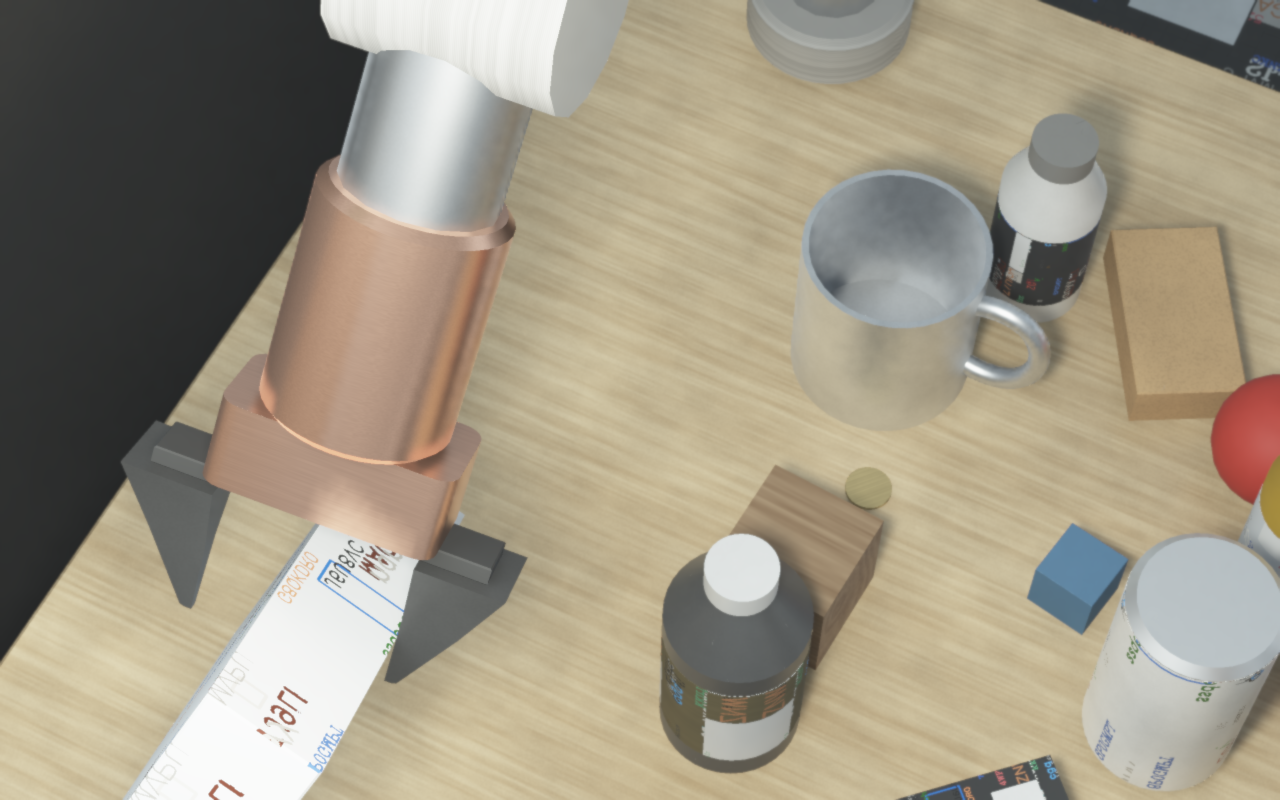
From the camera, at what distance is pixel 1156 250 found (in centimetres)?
125.0

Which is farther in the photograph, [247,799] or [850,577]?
[850,577]

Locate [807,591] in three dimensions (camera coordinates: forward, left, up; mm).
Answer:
(1079, -69, -79)

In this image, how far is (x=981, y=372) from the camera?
121.5 cm

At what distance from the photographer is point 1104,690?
110.2 cm

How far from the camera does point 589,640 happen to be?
3.845ft

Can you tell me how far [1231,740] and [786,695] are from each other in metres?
0.19

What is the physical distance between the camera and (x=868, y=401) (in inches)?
47.51

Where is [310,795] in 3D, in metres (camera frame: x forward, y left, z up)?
(1.133, 0.142, -0.171)

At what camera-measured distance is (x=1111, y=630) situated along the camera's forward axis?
108.2 centimetres

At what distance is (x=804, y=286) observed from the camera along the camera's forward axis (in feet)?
3.87

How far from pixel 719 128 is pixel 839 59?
0.226 ft

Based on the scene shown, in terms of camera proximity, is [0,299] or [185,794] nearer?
[185,794]

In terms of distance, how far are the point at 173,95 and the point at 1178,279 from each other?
1.775ft

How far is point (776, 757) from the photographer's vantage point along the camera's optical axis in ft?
3.75

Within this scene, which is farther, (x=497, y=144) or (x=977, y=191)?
(x=977, y=191)

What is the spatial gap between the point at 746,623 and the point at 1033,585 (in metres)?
0.18
